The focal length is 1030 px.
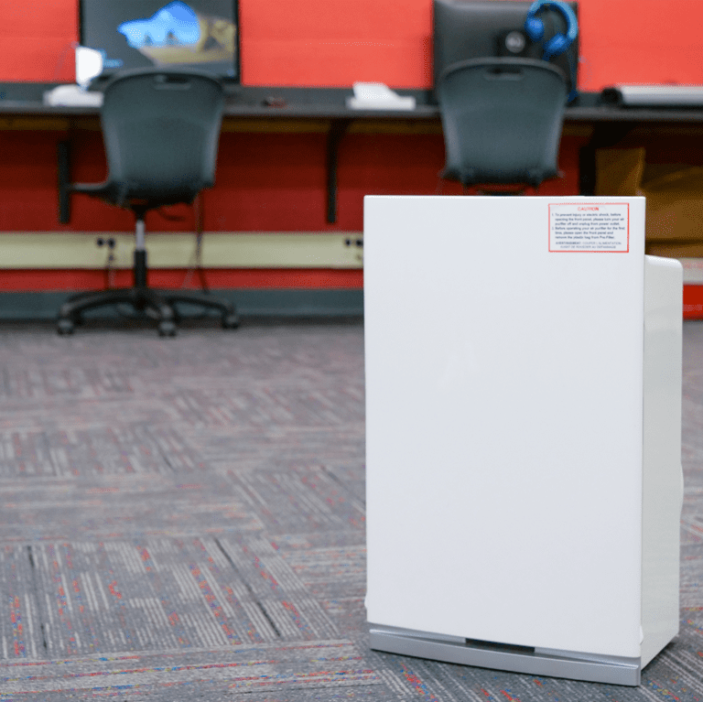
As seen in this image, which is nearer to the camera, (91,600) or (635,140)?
(91,600)

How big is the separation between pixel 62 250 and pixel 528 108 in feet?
6.35

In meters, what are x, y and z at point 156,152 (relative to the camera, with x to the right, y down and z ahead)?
(-0.63, -0.65, 3.35)

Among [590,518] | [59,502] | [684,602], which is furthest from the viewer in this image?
[59,502]

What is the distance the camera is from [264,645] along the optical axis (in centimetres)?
96

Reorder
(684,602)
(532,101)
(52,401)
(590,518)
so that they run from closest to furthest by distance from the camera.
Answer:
(590,518), (684,602), (52,401), (532,101)

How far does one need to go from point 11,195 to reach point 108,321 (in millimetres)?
664

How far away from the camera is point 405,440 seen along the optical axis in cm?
90

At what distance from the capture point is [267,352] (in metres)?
3.10

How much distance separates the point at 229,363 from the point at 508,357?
206 centimetres

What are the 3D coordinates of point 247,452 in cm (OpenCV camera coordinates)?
(-18, 18, 178)

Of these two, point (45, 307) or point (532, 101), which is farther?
point (45, 307)

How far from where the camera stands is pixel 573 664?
34.2 inches

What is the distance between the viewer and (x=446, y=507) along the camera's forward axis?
894 mm

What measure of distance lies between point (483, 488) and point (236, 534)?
52 centimetres

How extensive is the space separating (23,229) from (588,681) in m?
3.66

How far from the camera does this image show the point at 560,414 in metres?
0.85

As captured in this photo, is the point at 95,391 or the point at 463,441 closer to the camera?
the point at 463,441

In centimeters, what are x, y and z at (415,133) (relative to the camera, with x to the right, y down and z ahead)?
(27, -91, 427)

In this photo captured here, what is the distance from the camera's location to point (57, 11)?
4070mm

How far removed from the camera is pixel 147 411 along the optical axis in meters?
2.16

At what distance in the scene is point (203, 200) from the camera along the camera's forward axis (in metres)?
4.21

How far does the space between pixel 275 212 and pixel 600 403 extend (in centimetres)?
353
